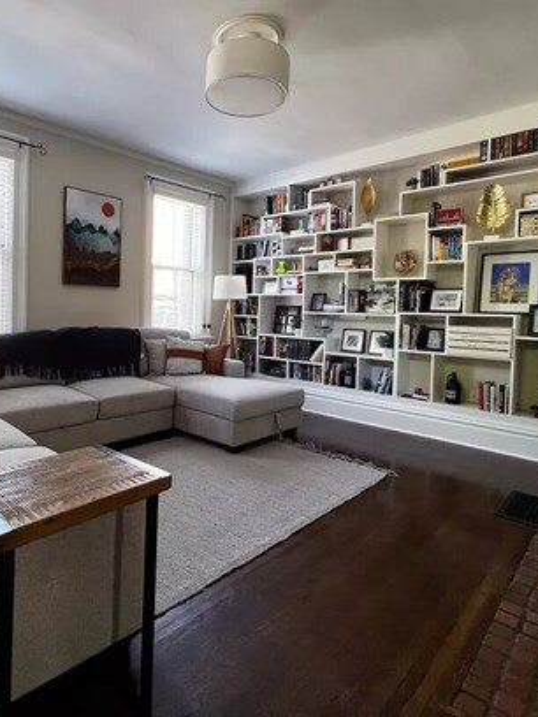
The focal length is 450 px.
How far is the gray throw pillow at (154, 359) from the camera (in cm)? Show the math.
Endpoints: (154, 338), (156, 375)
True size ≈ 34.4 cm
Size in the image = sqrt((156 - 154)^2 + (375 - 338)^2) = 37 px
Depth = focal length * true size / size in the image = 450 * 34.4 / 37 = 418.4 cm
